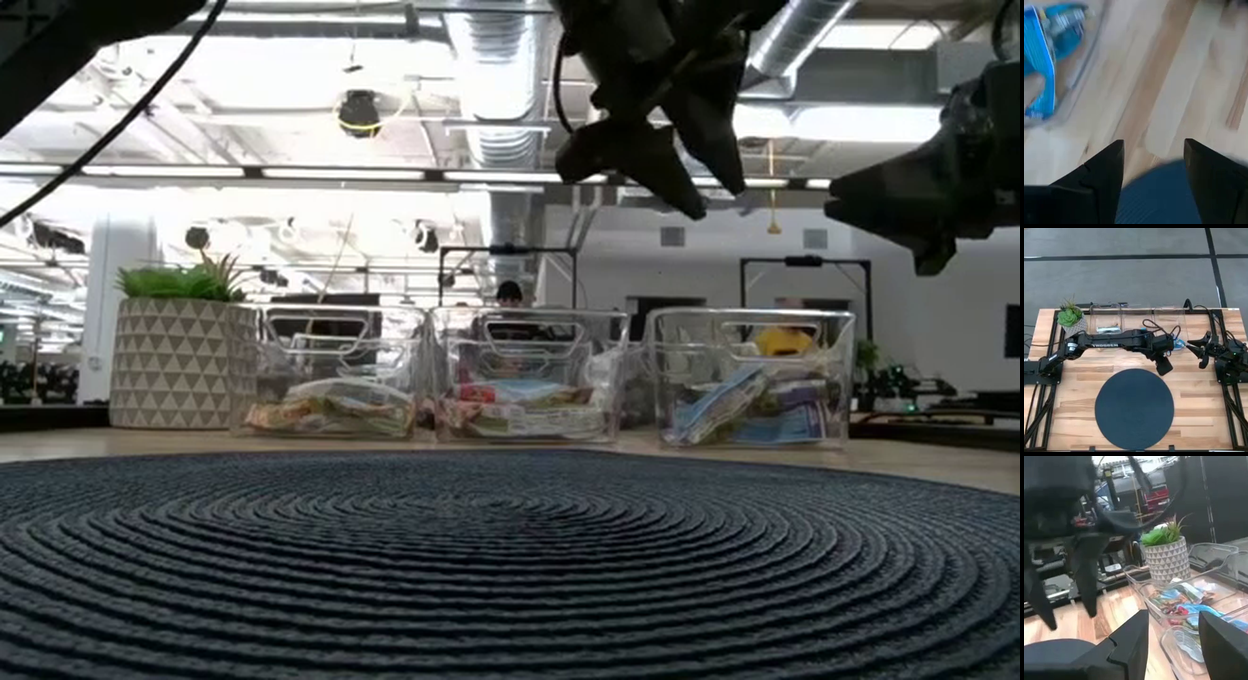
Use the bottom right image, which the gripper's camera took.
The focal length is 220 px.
- axial distance tip to the bins at (1172, 620): 265 mm
- the bins at (1172, 620) vertical misalignment, end effector frame: 158 mm down
